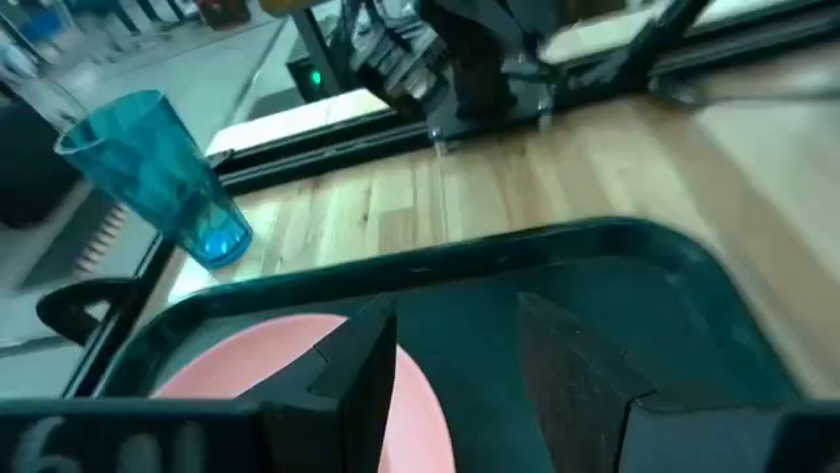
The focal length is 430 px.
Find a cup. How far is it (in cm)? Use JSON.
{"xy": [129, 146], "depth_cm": 32.6}
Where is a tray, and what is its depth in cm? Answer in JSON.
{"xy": [643, 287], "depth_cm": 29.1}
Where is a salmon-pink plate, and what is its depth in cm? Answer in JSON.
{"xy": [243, 360], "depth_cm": 31.8}
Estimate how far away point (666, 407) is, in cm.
5.4
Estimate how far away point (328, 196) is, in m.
0.46
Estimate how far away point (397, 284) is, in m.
0.35
